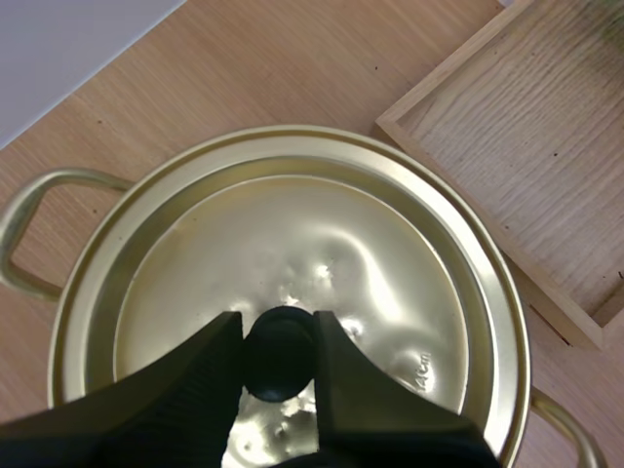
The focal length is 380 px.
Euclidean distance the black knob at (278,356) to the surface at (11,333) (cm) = 19
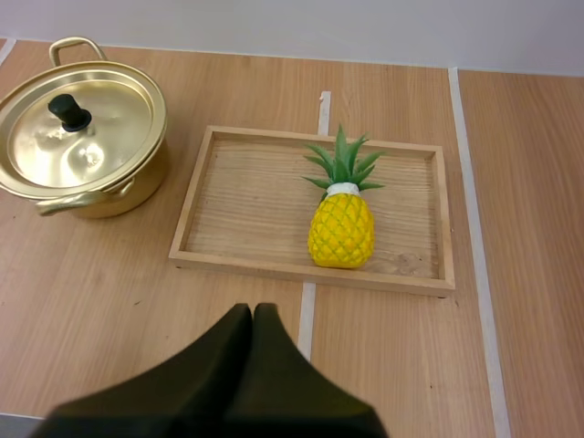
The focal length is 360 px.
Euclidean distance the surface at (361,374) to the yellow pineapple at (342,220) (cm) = 13
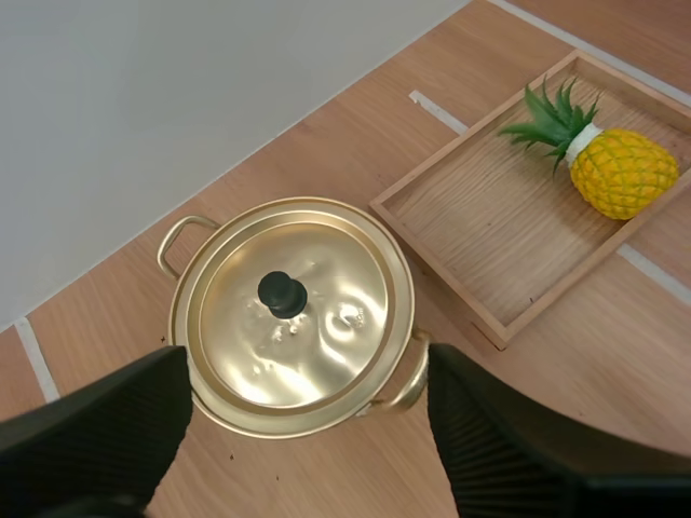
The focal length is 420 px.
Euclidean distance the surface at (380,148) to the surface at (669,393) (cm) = 31
